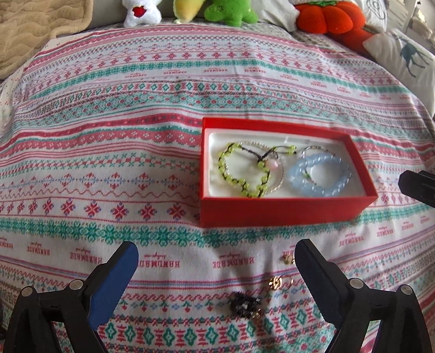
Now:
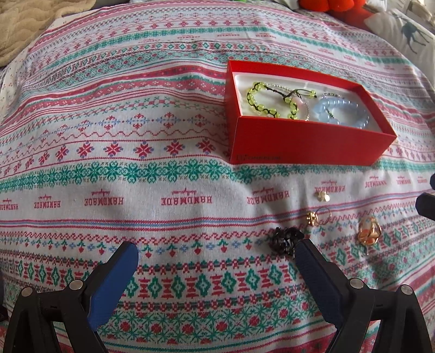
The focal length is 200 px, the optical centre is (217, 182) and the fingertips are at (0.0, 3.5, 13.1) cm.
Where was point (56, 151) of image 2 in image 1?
[43, 203]
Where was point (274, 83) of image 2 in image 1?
[252, 140]
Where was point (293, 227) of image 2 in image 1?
[253, 293]
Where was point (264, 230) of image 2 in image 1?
[226, 293]
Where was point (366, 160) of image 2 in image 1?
[345, 216]
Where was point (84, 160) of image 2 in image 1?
[67, 218]
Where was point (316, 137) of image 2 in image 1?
[284, 209]
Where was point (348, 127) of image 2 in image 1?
[319, 198]
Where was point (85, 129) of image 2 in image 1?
[67, 184]
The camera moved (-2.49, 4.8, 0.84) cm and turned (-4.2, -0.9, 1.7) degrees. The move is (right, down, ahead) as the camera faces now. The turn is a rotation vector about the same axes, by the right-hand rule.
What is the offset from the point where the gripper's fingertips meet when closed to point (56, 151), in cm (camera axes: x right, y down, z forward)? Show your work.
Same point in image 1: (43, 203)
Lens distortion: too large to triangulate
Depth ~ 15.3 cm
Right of the camera ~ -16.5 cm
Down from the camera ~ -3.2 cm
Offset = (right, down, depth) - fingertips = (-16.5, -3.2, 15.3) - (0.0, 3.5, 13.1) = (-16.5, -6.7, 2.2) cm
Between the fingers? no
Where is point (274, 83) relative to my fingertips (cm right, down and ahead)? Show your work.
Same point in image 1: (252, 140)
Lens distortion: too large to triangulate
Depth ~ 19.0 cm
Right of the camera ~ 6.2 cm
Down from the camera ~ -10.7 cm
Offset = (right, down, depth) - fingertips = (6.2, -10.7, 19.0) - (0.0, 3.5, 13.1) = (6.2, -14.2, 5.9) cm
Between the fingers? no
